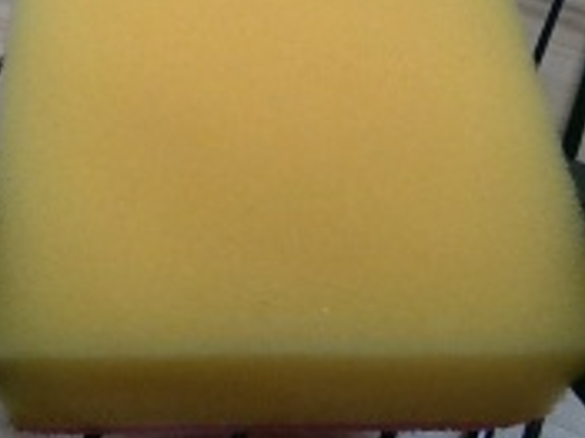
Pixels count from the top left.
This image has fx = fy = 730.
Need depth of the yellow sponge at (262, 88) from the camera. ~3 in.
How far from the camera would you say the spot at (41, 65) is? ~3 in.
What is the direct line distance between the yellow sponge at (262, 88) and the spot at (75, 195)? ~1 in.
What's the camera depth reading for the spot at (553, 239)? ~3 in.
